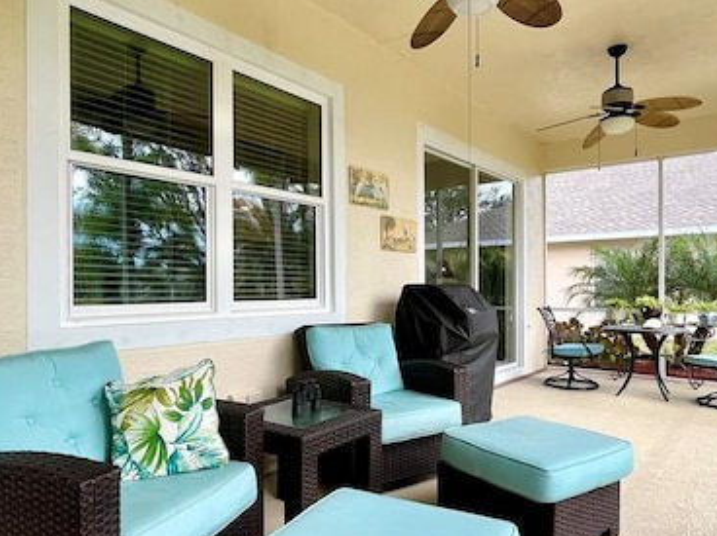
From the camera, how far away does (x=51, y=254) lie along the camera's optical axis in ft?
7.55

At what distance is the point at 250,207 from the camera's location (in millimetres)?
3275

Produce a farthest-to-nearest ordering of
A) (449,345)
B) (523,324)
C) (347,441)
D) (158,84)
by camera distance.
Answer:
(523,324)
(449,345)
(158,84)
(347,441)

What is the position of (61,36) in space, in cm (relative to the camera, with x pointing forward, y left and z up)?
(244, 130, 100)

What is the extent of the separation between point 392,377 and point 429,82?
279 cm

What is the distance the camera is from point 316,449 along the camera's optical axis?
7.33ft

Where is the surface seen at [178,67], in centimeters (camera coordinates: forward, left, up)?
(295, 96, 105)

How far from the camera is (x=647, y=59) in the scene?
4.50m

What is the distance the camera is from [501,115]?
19.3 feet

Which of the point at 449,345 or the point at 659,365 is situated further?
the point at 659,365

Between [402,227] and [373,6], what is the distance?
157cm

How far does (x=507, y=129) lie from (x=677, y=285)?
2.88m

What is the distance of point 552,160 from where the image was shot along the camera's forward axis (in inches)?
269

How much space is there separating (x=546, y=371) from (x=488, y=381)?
134 inches

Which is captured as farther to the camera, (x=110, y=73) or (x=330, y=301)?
(x=330, y=301)

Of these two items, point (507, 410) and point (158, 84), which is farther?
point (507, 410)

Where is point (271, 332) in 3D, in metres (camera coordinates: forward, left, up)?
(3.24, 0.53, -0.41)

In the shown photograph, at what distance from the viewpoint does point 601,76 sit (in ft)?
16.0

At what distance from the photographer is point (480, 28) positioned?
399cm

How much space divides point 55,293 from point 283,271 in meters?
1.42

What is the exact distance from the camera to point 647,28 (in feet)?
13.1

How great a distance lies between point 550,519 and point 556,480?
15cm

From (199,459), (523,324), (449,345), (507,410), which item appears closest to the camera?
(199,459)
